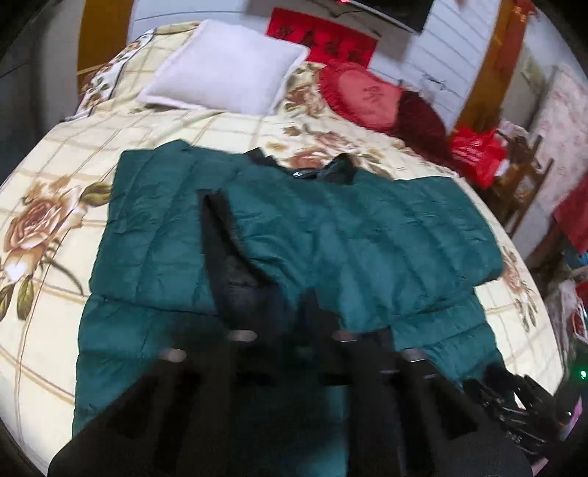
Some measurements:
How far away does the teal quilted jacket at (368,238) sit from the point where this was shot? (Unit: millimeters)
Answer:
180
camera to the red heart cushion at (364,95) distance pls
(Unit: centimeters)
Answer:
79.8
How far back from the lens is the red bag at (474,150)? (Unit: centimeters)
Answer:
89.3
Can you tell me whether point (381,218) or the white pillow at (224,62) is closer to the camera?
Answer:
point (381,218)
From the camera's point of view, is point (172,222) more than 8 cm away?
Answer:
Yes
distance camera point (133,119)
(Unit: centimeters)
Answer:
39.5
